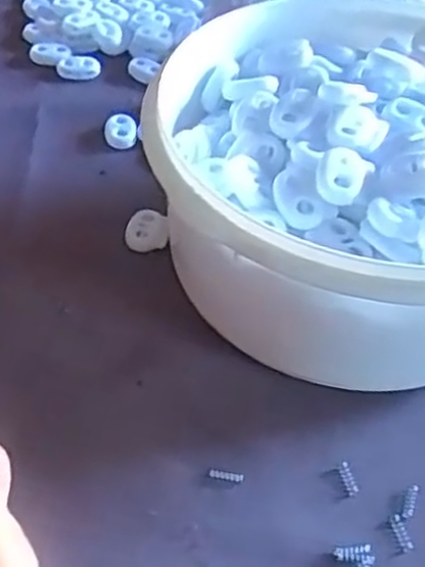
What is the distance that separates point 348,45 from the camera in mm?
300

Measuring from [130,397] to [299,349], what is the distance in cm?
6.3

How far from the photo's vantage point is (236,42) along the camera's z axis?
0.950 feet

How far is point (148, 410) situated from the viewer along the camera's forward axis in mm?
251

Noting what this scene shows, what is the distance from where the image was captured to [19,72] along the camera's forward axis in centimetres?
39.0

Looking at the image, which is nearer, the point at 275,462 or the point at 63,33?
the point at 275,462

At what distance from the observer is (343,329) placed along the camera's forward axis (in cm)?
22.4

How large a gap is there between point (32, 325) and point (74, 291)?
0.075ft

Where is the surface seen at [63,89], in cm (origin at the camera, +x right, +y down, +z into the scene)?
(-7.8, -10.2, 37.8)

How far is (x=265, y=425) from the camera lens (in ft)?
0.823

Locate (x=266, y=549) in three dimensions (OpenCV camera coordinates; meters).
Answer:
(0.017, 0.083, 0.221)

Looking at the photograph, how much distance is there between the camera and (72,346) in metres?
0.267

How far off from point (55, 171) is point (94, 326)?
3.87 inches

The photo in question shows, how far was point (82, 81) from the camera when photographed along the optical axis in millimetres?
383

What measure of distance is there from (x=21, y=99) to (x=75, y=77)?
0.106ft

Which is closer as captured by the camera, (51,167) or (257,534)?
(257,534)

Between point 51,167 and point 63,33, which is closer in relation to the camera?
point 51,167

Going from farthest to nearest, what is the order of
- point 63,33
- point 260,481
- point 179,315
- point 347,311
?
point 63,33 > point 179,315 > point 260,481 > point 347,311

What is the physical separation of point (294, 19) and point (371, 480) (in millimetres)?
184

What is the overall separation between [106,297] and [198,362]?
0.049m

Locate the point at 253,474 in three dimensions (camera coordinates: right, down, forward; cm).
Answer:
(1.4, 6.4, 23.8)

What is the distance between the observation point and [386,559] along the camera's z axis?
22.1cm

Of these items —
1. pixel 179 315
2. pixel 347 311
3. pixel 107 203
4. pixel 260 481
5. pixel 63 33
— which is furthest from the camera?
pixel 63 33
